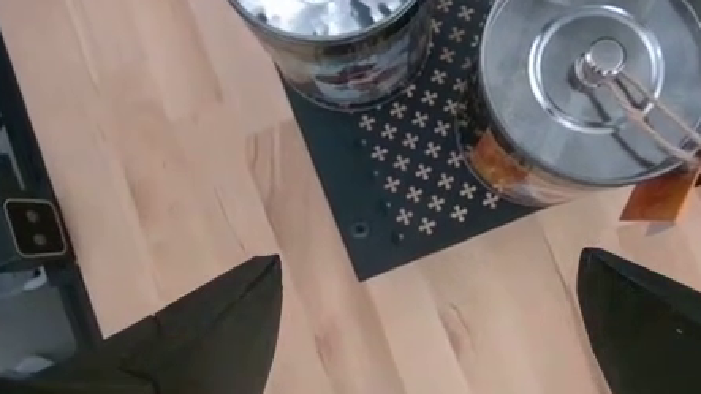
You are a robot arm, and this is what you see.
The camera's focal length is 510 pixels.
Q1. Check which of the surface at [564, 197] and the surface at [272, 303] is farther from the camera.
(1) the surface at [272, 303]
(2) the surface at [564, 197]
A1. 2

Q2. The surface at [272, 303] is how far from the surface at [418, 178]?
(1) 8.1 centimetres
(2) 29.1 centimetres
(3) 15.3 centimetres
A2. 3

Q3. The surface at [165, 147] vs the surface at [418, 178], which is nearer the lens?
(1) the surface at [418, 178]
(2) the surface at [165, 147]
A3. 1

